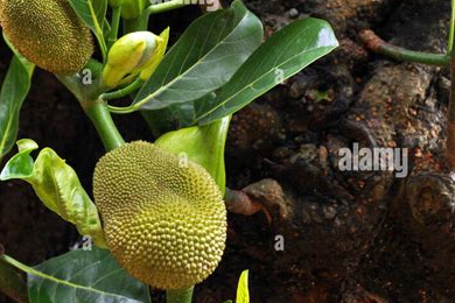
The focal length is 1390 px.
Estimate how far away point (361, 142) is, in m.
0.882
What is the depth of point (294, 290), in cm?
90.2
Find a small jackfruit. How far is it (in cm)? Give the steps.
Pixel: (160, 215)
Opposite edges: (116, 148), (203, 279)
Apparent size = sqrt((203 - 116)^2 + (279 - 148)^2) = 157 px
Actual size ≈ 8.4 cm
Distance = focal length * actual size / apparent size = 1390 * 8.4 / 157 = 74.4 cm
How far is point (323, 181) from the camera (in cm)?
88.4
